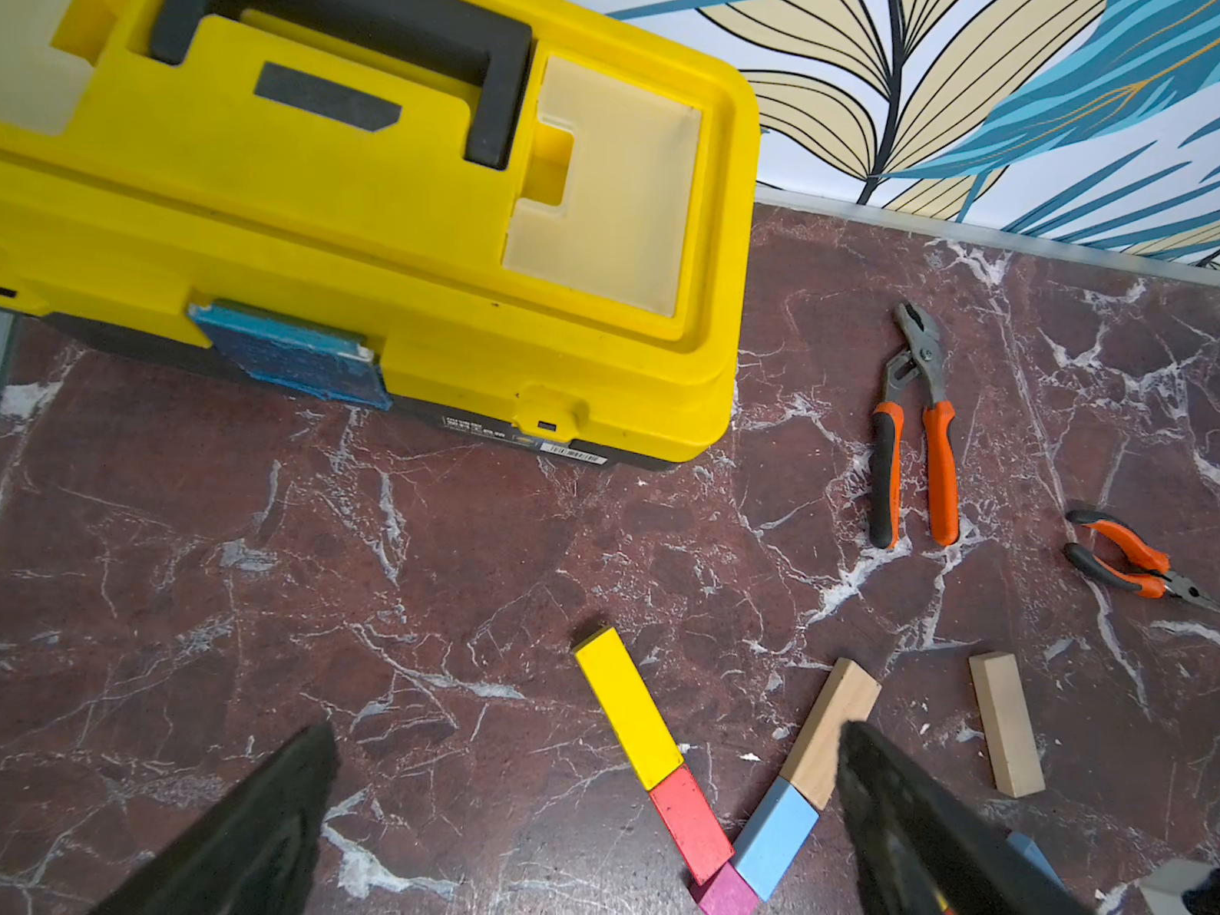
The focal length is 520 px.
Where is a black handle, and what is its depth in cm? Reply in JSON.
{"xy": [1079, 555], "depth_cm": 43.1}
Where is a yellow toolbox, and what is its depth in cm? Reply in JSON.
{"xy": [418, 203], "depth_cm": 18.7}
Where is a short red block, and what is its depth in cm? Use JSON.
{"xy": [685, 810], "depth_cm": 32.3}
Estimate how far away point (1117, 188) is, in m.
0.473
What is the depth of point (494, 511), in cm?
34.8
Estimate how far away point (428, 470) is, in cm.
34.4
